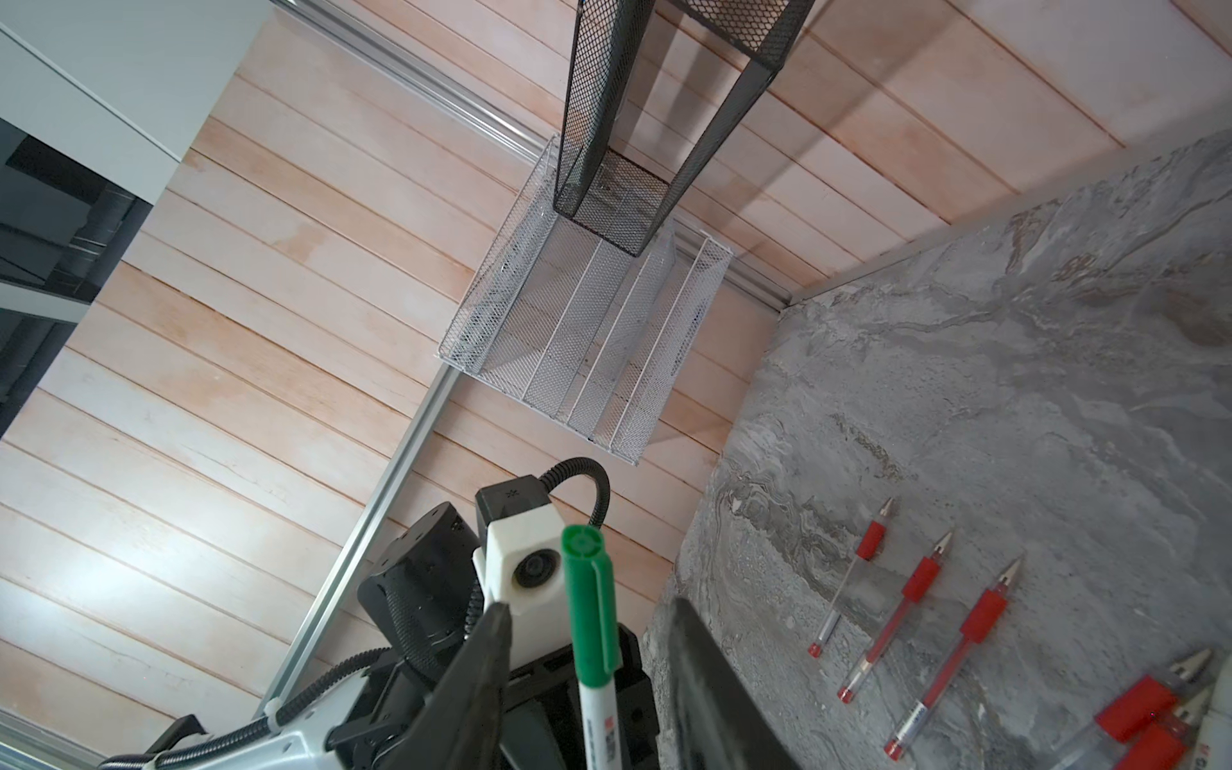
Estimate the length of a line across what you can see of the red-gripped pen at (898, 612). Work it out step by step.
True span ≈ 13.7 cm
Edges: (840, 699), (952, 533)
Span in the image = √((952 − 840)² + (699 − 533)²) = 200 px
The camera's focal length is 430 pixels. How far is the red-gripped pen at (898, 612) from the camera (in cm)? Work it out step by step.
Depth = focal length × true span / span in the image = 430 × 13.7 / 200 = 29.5 cm
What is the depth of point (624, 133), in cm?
60.8
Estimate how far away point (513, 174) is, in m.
0.721
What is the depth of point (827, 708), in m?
0.325
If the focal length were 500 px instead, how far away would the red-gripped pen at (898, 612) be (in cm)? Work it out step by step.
Depth = focal length × true span / span in the image = 500 × 13.7 / 200 = 34.2 cm
